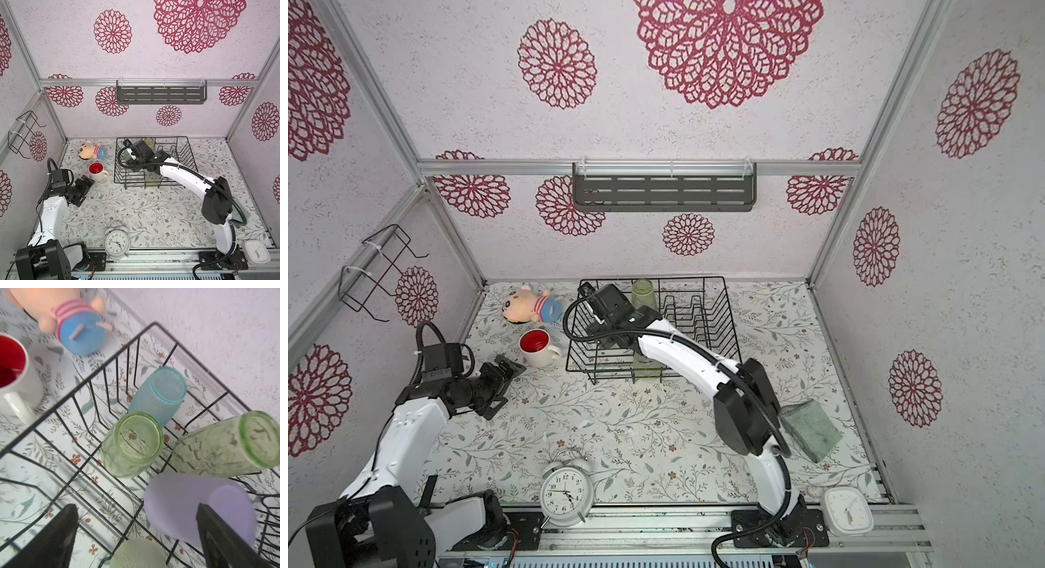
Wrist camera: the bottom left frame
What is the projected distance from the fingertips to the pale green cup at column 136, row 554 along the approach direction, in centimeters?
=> I'd say 4.4 centimeters.
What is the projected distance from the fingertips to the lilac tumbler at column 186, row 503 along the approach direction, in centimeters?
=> I'd say 4.6 centimeters.
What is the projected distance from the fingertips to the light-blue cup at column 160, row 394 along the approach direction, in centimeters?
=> I'd say 13.6 centimeters.
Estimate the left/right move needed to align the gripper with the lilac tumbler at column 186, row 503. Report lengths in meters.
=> 0.051 meters to the right, roughly.
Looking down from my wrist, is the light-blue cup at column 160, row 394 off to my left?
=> no
